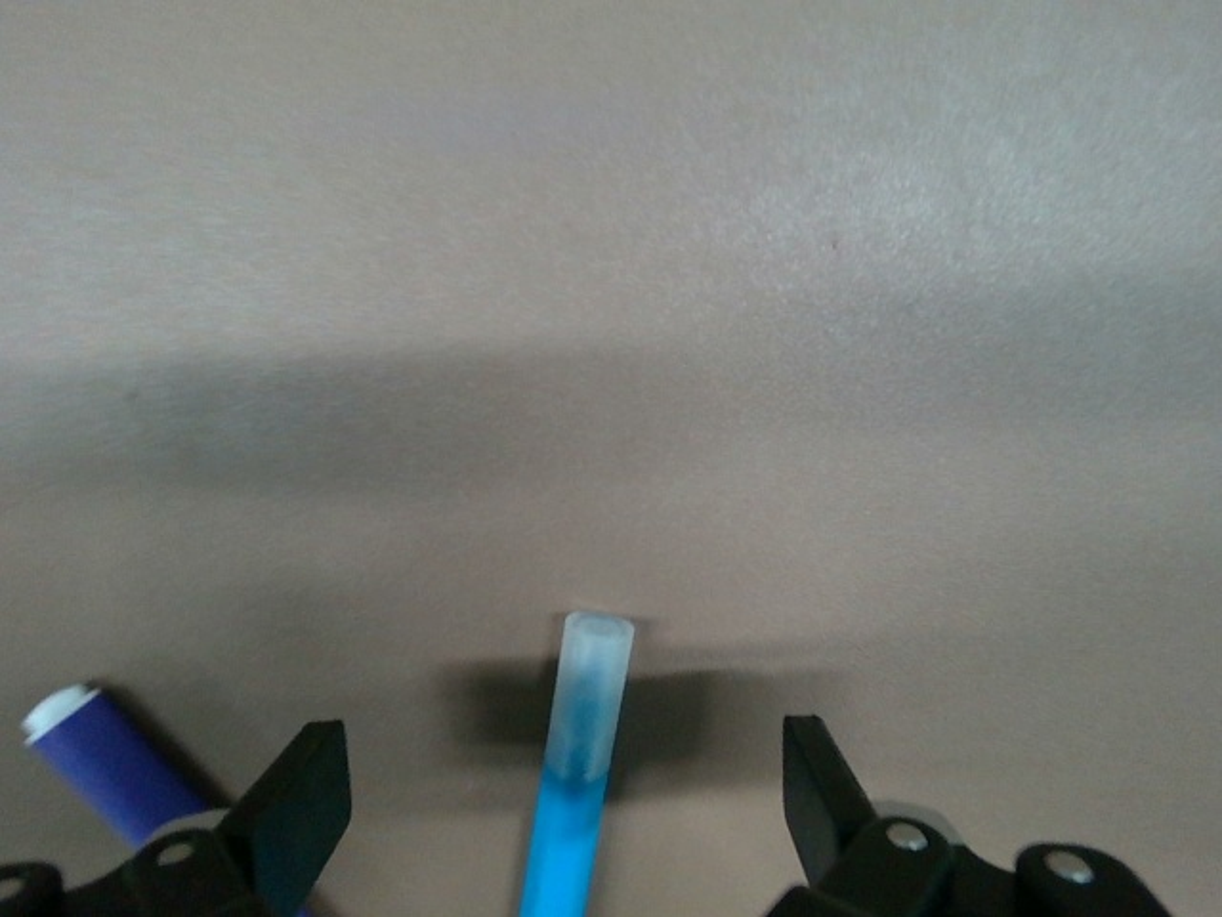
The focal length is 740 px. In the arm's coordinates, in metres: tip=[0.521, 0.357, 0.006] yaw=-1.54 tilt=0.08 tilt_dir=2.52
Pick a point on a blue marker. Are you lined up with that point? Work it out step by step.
Blue marker: at (596, 648)
Where the gripper would land: (567, 727)
Gap right in the picture ~ 0.007 m
Gap up in the picture ~ 0.018 m
Picture right, in the arm's axes = (cos(yaw), sin(yaw)) = (cos(-1.54), sin(-1.54)) = (0.031, -1.000)
Picture up, in the arm's axes = (-sin(yaw), cos(yaw)) = (1.000, 0.031)
Move = gap right * picture right + gap up * picture up = 0.007 * (0.031, -1.000) + 0.018 * (1.000, 0.031) = (0.018, -0.006) m
Goal = tip + move = (0.521, 0.357) + (0.018, -0.006) = (0.539, 0.351) m
Distance to move = sqrt(0.018**2 + (-0.006)**2) = 0.019 m
Lined up (within 0.02 m)? 0.019 < 0.02, so yes
